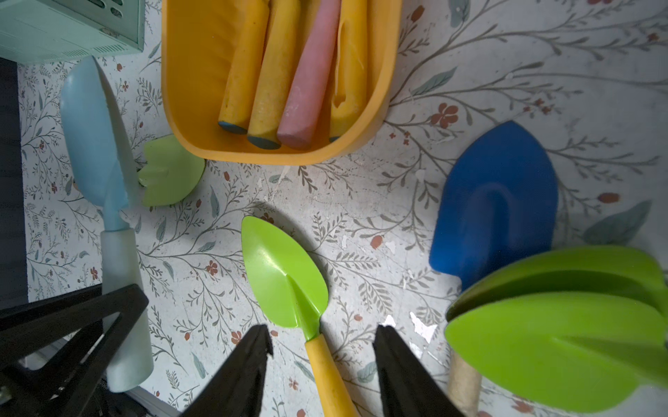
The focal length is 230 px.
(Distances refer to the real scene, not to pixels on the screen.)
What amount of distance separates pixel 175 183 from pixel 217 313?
14.4 centimetres

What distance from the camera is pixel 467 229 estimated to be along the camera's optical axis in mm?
153

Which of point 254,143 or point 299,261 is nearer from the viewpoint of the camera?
point 254,143

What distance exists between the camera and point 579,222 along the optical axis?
0.446 feet

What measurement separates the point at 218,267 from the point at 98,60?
324 mm

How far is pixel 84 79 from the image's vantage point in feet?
0.456

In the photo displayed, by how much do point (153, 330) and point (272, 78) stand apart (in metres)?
0.328

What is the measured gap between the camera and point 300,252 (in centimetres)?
19.9

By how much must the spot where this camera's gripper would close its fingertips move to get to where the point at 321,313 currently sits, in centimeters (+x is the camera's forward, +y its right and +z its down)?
(10.6, -0.2, 3.6)

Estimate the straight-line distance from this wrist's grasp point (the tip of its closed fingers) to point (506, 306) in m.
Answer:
0.101

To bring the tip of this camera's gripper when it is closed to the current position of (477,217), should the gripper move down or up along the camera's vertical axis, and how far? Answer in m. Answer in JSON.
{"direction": "up", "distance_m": 0.043}

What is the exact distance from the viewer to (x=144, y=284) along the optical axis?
30.5cm

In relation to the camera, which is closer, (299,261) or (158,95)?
(299,261)

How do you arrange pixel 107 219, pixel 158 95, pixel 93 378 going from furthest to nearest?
pixel 158 95 → pixel 107 219 → pixel 93 378

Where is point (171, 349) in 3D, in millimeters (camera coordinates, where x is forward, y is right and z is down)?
(289, -187, 168)

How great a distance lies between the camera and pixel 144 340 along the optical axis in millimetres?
162

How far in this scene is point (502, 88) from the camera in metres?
0.146

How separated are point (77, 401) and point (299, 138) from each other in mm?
184

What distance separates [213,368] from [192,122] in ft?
0.800

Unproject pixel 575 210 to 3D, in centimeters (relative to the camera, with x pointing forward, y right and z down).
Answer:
(13.7, 14.8, 0.4)

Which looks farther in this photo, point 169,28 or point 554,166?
point 169,28

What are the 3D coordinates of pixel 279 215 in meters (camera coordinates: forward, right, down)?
(0.218, -0.041, 0.010)

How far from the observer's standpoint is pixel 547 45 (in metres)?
0.137

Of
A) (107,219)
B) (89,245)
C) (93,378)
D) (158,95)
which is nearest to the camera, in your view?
(93,378)

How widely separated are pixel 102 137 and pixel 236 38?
0.440ft

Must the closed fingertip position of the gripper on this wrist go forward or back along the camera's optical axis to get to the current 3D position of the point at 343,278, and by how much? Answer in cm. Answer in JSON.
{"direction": "forward", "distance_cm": 10.0}

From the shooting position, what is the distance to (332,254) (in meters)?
0.199
